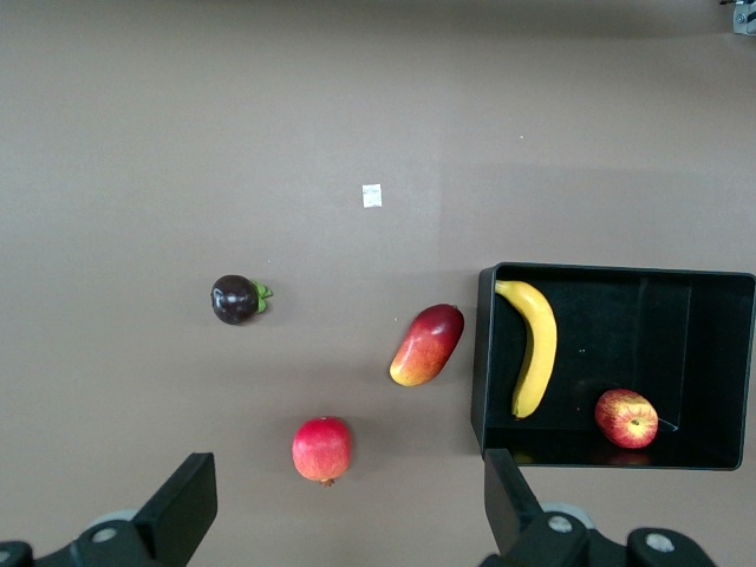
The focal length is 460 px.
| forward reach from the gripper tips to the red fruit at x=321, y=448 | 39 centimetres. |
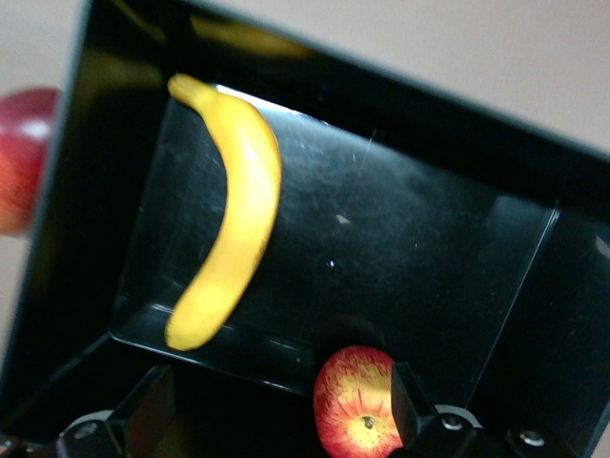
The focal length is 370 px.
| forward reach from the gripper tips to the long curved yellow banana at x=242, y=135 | 7 centimetres. |
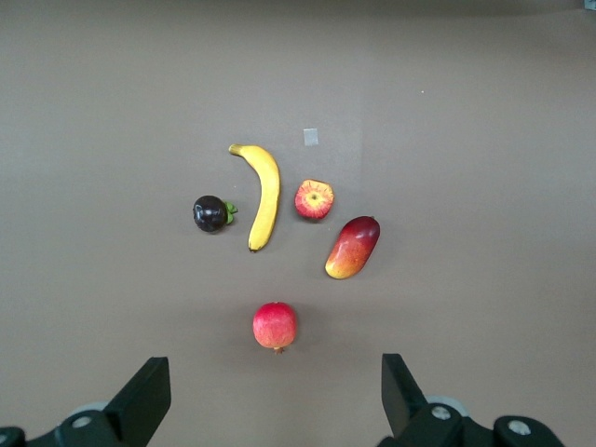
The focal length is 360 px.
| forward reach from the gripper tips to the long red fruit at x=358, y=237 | 44 centimetres. |
